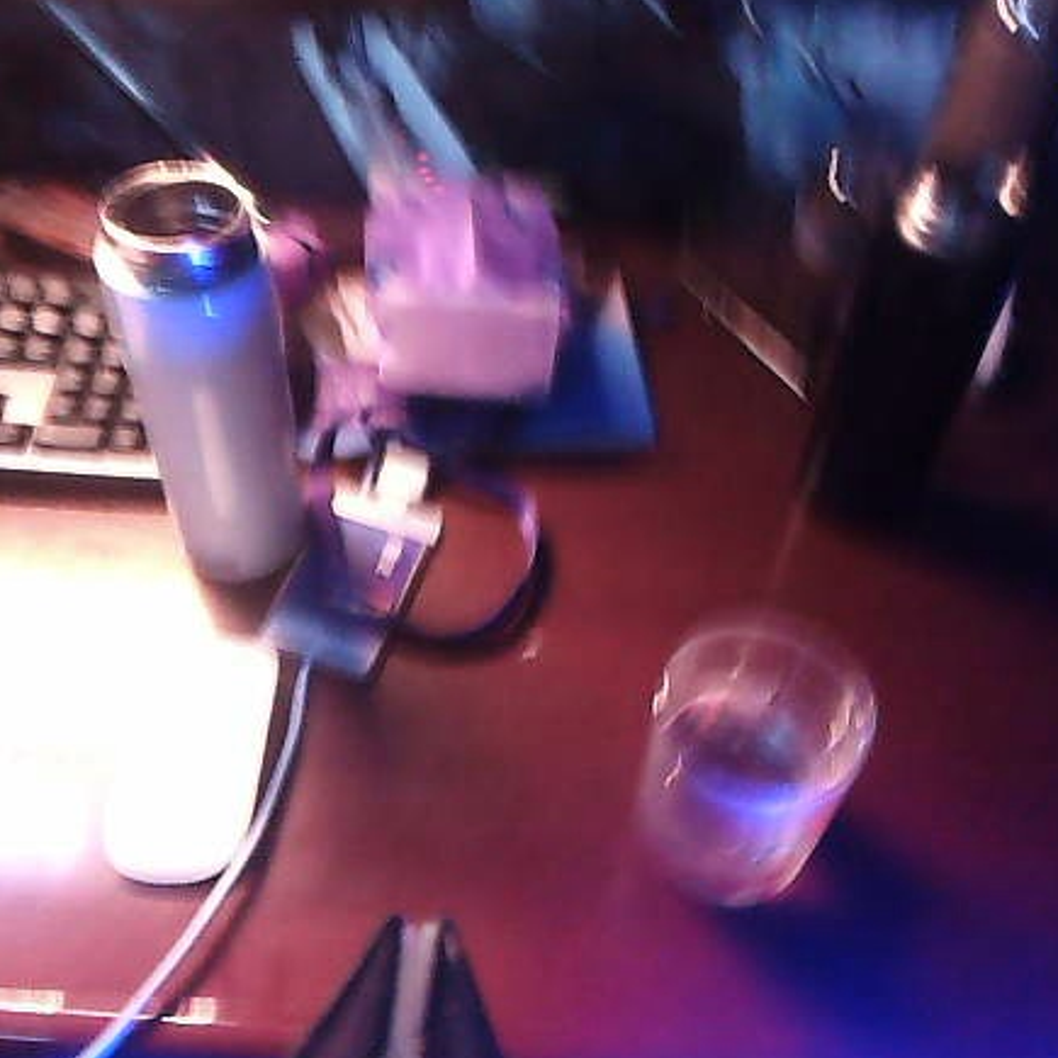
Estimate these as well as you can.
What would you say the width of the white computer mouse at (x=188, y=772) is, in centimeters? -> roughly 6.2 centimeters
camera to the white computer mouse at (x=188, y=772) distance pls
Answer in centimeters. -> roughly 47.8 centimeters
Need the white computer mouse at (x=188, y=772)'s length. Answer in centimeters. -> roughly 10.5 centimeters
